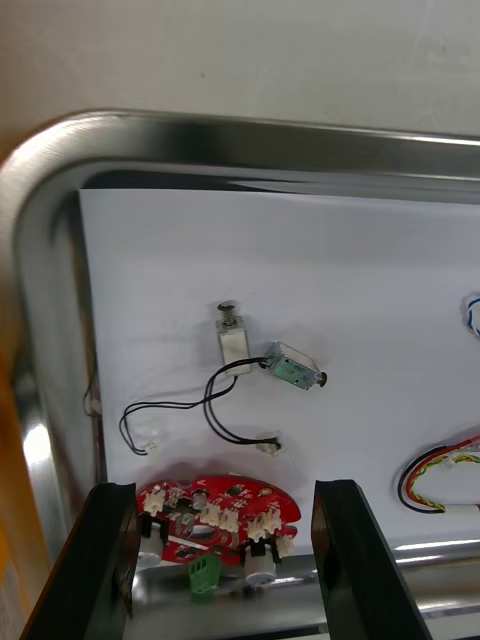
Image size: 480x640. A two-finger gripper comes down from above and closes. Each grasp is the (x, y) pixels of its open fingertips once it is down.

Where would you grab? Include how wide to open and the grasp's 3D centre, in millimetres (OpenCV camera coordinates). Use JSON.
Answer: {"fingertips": [[266, 383], [297, 335]], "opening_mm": 25, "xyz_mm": [21, 21, 164]}

